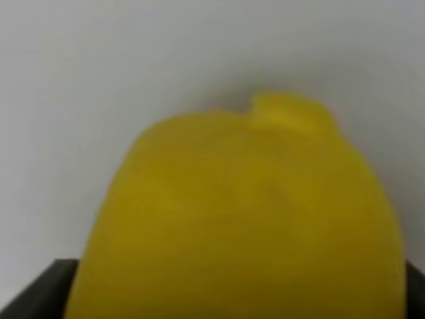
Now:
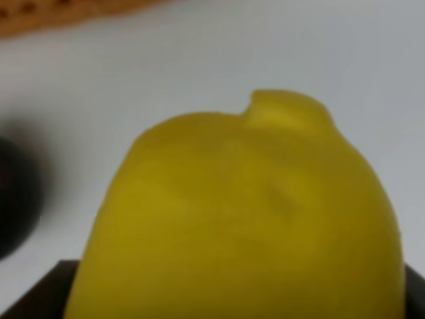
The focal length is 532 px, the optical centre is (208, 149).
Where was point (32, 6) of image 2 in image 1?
out of view
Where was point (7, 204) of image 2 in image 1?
out of view
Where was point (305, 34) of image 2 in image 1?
out of view
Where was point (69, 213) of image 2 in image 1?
out of view
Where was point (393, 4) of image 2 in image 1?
out of view
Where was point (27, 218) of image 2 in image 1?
out of view
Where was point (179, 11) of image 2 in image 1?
out of view
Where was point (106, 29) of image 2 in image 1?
out of view
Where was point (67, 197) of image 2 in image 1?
out of view
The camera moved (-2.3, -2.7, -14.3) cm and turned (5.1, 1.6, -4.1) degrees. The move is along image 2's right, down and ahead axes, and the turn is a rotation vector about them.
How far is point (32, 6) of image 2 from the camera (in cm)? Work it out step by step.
Same point in image 1: out of view, so can't triangulate
Depth by eye ≈ 21.1 cm
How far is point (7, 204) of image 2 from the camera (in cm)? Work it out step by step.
Same point in image 1: out of view, so can't triangulate
Depth by eye ≈ 24.4 cm
